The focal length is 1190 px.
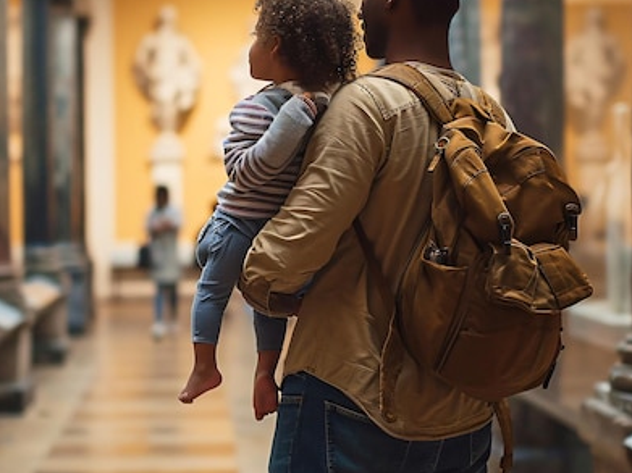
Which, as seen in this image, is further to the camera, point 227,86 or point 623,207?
point 227,86

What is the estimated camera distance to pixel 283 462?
2200 millimetres

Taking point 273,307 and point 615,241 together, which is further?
point 615,241

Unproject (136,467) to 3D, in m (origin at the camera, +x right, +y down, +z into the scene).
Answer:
(-1.03, 1.33, 6.86)

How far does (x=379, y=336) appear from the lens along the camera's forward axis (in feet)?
7.13

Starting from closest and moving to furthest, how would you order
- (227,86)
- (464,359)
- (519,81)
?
(464,359), (519,81), (227,86)

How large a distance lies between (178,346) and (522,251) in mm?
11025

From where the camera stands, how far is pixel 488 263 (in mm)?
2048

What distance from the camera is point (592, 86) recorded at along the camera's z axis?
768 cm

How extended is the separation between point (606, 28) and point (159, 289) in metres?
7.79

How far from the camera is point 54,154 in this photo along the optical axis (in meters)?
14.1

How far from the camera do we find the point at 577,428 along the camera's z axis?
5251 millimetres

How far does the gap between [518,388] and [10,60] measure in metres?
9.95

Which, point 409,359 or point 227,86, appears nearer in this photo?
point 409,359

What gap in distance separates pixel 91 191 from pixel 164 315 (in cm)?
591

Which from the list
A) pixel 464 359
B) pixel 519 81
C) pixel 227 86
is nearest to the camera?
pixel 464 359

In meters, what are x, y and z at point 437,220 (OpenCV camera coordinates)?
(0.21, -0.03, 2.09)

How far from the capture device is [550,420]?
6453 mm

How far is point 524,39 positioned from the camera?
22.5ft

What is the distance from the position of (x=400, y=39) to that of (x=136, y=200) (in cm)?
1808

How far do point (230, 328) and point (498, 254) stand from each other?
43.5 ft

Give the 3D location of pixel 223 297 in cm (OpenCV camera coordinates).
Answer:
(-18, 12, 231)

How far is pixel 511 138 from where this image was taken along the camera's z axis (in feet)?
7.08
